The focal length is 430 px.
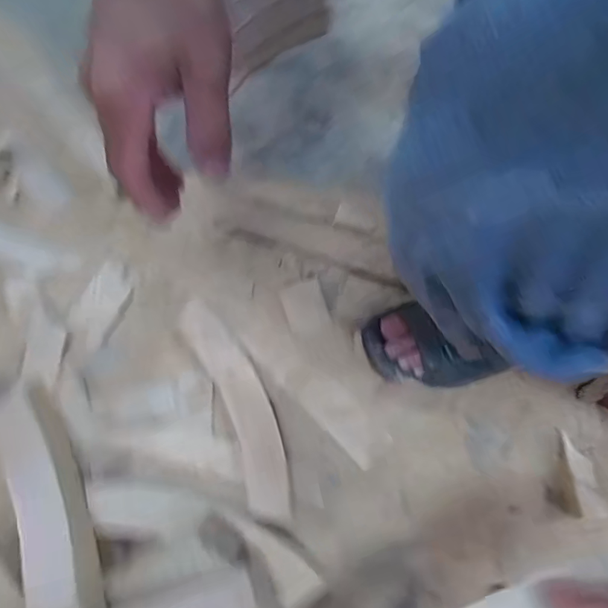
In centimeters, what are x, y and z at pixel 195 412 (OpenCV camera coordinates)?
(-12.7, 12.7, 49.6)

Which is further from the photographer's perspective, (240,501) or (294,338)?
(294,338)

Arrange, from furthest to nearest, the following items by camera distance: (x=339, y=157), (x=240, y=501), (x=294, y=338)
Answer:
(x=339, y=157) > (x=294, y=338) > (x=240, y=501)

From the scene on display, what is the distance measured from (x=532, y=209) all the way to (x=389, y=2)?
764 millimetres

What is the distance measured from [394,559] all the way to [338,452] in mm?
130

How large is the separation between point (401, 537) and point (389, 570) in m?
0.036

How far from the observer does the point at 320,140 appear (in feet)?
2.004

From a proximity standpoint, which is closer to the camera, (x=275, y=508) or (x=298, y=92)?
(x=275, y=508)

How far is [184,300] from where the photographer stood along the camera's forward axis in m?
0.538

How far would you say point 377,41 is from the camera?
2.137 ft

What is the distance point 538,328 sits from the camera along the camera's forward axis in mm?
154

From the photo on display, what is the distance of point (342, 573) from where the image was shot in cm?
46.8

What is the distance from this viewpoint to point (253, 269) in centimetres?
54.6

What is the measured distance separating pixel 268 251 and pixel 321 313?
4.20 inches

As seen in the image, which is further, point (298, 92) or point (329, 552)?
point (298, 92)

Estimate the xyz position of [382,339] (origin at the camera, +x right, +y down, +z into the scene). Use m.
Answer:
(0.092, 0.041, 0.501)

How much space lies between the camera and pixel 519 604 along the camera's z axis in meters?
0.272

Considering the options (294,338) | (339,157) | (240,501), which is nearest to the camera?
(240,501)

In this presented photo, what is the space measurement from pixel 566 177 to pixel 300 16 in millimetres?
631

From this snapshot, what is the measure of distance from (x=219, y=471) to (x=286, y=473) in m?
0.076

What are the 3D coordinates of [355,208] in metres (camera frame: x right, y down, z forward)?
(0.069, -0.129, 0.574)

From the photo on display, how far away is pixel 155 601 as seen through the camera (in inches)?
14.41

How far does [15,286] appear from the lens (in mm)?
523
